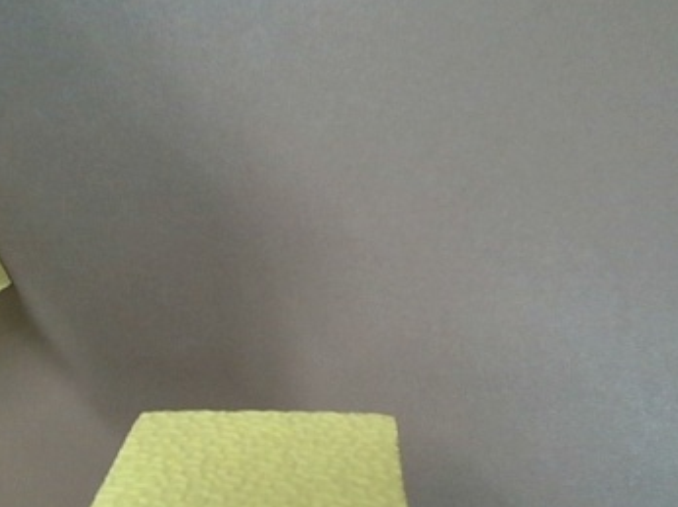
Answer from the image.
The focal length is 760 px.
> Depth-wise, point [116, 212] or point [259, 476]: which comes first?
point [259, 476]
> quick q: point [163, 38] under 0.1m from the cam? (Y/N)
N
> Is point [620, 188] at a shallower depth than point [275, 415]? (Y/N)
N
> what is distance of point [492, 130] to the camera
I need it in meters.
0.251
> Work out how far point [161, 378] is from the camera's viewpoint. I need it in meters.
0.266
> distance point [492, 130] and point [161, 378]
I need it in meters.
0.141
